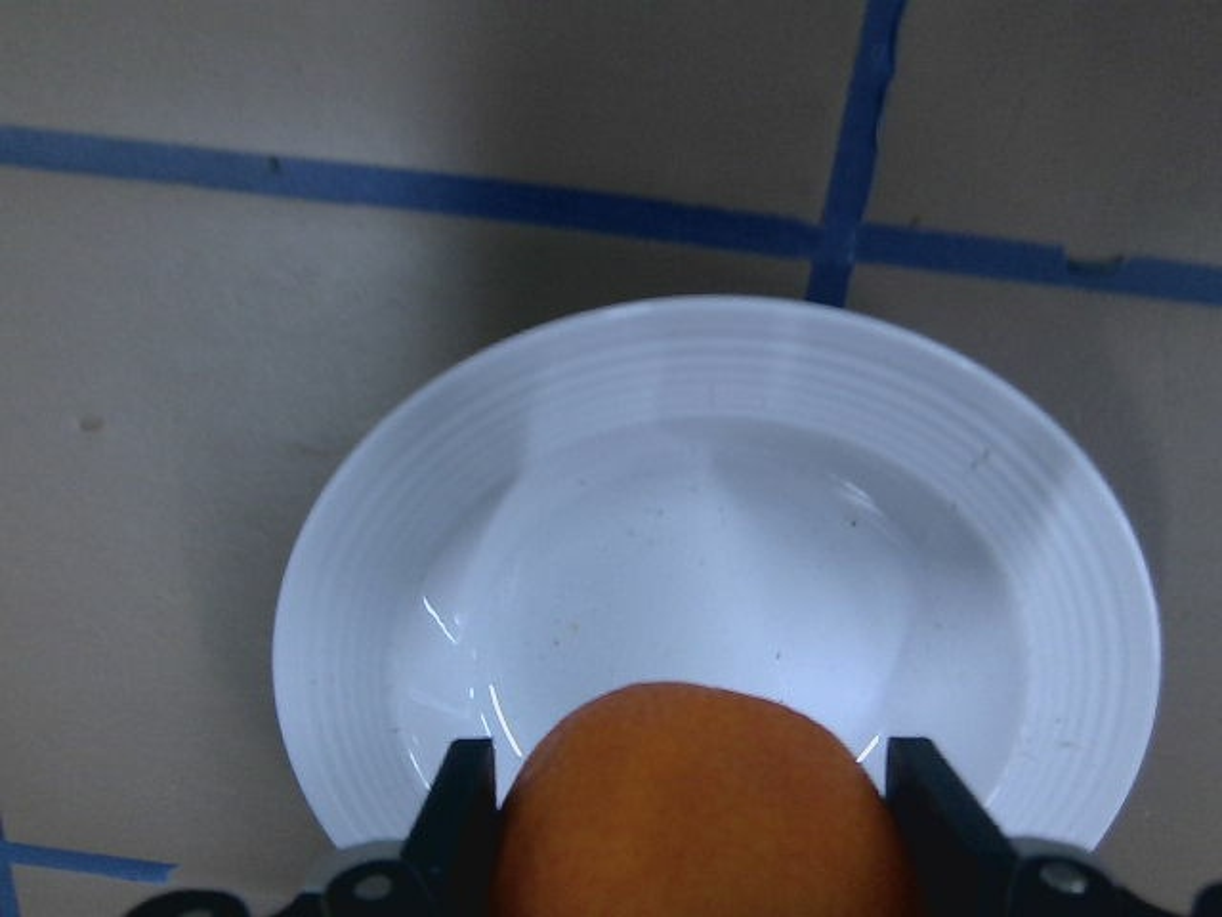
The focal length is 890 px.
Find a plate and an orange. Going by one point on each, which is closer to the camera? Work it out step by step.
Plate: at (783, 501), depth ~ 22.6 cm
Orange: at (673, 801), depth ~ 13.0 cm
Compare the depths: 13.0 < 22.6
Closer: orange
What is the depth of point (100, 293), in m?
0.23
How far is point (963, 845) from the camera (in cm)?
11.7
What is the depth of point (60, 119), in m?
0.21
